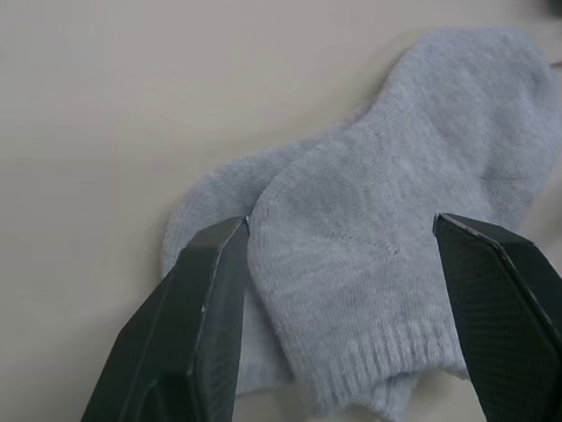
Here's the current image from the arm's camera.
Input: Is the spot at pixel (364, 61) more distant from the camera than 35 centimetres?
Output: No
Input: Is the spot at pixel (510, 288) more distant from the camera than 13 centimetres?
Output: No
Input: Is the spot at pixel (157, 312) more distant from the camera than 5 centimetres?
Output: Yes
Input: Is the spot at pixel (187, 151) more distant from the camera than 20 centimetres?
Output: No
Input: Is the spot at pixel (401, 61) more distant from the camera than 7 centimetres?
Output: Yes
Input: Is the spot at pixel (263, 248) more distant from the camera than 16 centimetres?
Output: No
